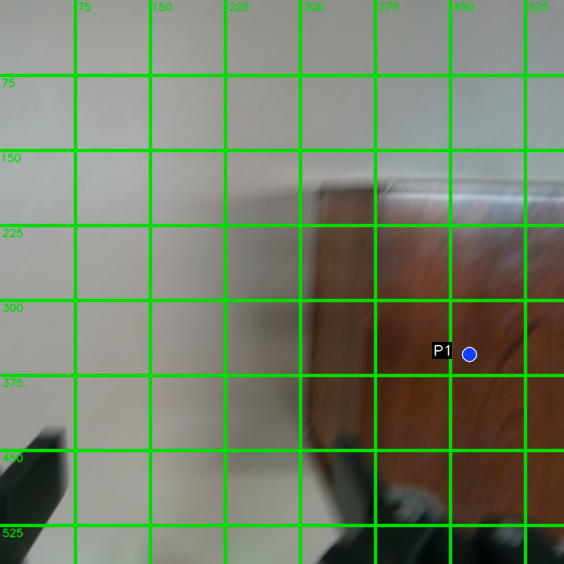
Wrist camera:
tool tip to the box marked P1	334 millimeters
